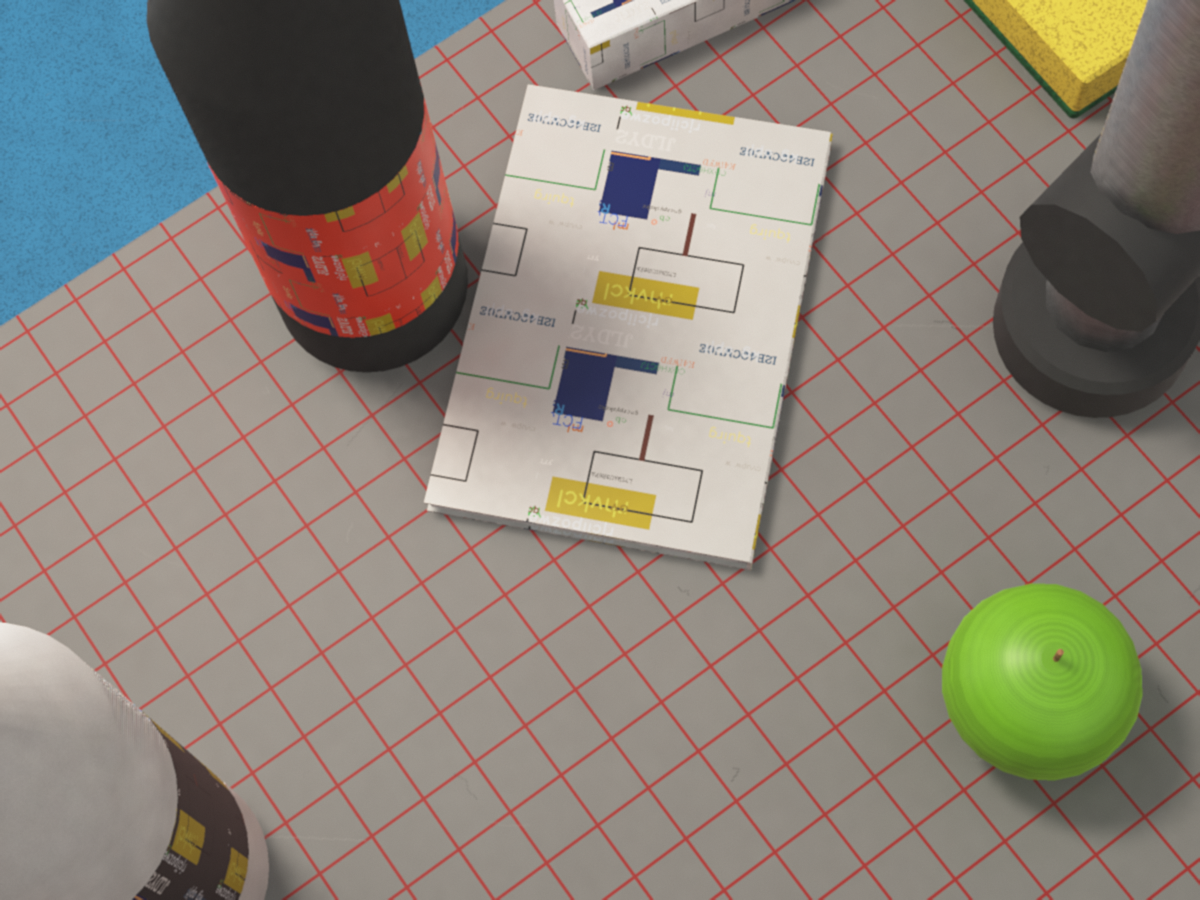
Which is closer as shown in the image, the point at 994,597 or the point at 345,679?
the point at 994,597

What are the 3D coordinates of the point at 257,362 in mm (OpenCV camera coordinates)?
(-155, -40, 911)

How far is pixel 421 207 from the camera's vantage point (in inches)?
31.66

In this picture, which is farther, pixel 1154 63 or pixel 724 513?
pixel 724 513

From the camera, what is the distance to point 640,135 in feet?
3.05

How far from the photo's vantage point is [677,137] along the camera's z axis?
92.8 cm

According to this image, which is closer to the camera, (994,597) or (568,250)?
(994,597)

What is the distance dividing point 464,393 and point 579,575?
0.10 metres

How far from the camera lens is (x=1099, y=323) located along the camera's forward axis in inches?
32.81

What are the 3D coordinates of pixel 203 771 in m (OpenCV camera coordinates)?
(-0.148, 0.120, 0.752)

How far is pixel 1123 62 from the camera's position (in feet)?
2.98

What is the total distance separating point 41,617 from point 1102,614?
0.45 meters

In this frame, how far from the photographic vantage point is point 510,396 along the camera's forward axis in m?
0.89

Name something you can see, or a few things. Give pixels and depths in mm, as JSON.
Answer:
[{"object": "book", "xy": [633, 327], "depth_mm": 896}]

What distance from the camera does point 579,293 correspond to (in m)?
0.90

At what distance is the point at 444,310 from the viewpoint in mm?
891

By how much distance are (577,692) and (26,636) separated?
0.29m

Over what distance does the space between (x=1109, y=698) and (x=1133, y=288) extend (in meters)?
0.16
